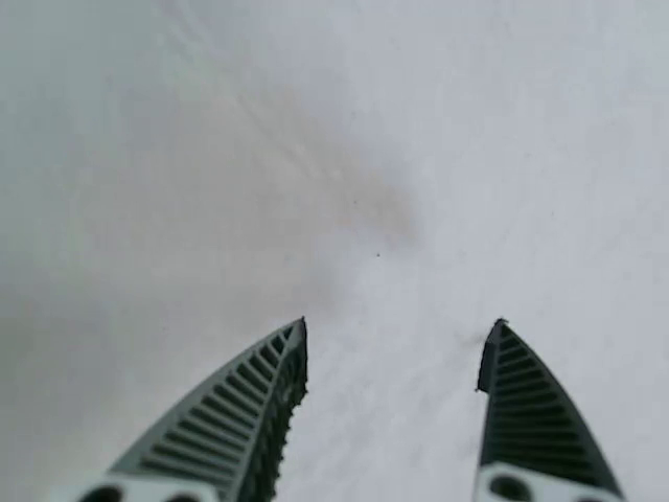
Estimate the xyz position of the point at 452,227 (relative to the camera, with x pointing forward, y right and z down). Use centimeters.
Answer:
(15.1, 3.8, -0.8)

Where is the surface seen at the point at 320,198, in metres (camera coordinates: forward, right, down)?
(0.146, -0.004, -0.017)

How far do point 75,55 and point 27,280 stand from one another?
0.066 m

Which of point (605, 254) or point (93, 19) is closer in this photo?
point (93, 19)

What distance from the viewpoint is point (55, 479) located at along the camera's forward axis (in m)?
0.137

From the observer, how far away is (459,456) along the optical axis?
151 mm

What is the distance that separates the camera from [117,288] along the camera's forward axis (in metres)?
0.138

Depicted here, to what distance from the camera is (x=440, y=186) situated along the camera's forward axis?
0.151 meters

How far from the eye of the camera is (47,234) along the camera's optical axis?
0.136 meters

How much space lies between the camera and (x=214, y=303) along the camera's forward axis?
142 millimetres

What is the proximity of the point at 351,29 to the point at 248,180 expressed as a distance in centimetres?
5.7

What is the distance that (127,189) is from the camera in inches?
5.45

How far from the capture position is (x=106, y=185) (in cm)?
13.8

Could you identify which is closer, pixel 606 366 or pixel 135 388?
pixel 135 388

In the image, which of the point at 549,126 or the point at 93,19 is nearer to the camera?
the point at 93,19

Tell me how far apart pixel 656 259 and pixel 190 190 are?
15.7 centimetres

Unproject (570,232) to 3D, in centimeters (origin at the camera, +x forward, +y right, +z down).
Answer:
(15.8, 7.8, -0.6)

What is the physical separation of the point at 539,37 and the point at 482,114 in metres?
0.034

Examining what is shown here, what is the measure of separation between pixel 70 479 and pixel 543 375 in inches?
5.21

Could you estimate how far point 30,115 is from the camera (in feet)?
0.443

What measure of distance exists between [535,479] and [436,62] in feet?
0.404
